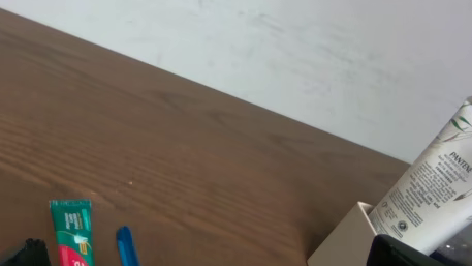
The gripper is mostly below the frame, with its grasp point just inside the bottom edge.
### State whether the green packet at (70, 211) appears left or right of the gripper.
I'm going with left.

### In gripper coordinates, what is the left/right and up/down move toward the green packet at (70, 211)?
It's 10.8 centimetres to the left and 10.2 centimetres down in the gripper's frame.

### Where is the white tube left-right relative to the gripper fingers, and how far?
Just about 18.5 centimetres to the right.

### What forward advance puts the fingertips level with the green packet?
Around 14.5 centimetres to go.

